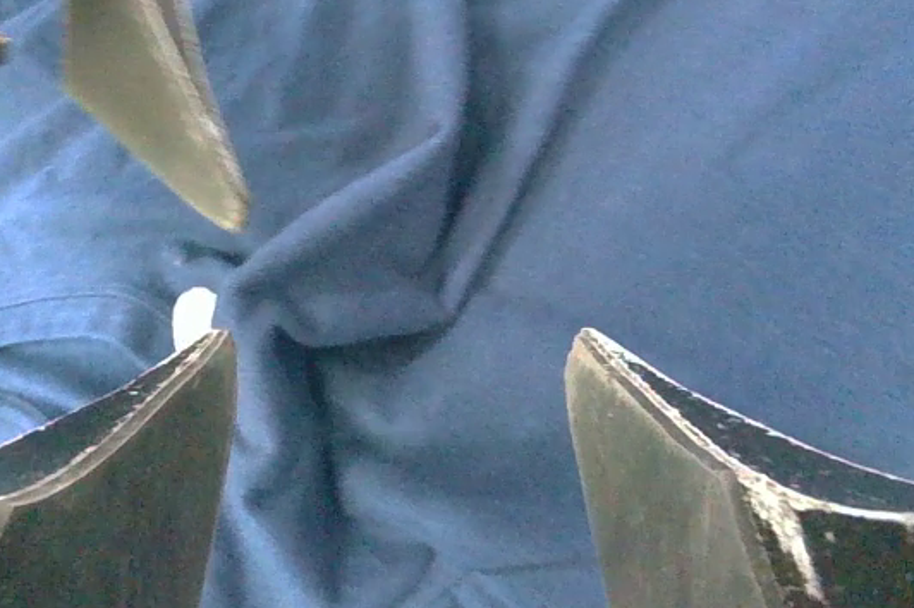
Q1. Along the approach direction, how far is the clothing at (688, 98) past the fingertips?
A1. Still 9.1 centimeters.

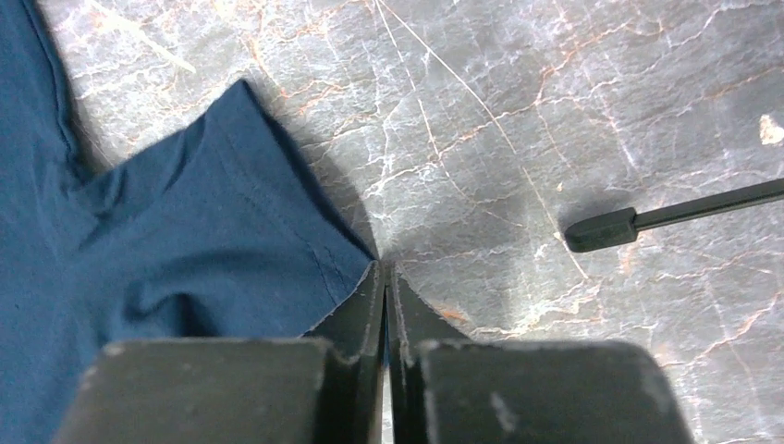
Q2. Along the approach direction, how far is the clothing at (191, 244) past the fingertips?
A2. Still 1.4 centimeters.

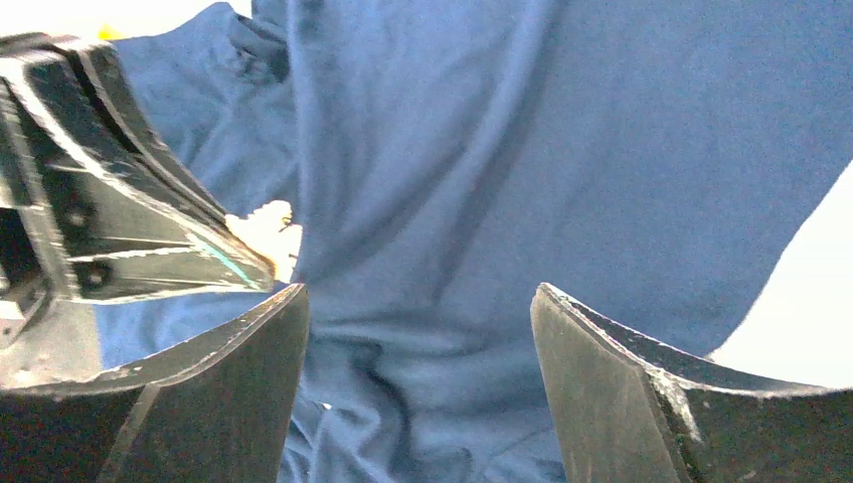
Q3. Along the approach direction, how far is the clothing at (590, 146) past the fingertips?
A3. Still 11.4 centimeters.

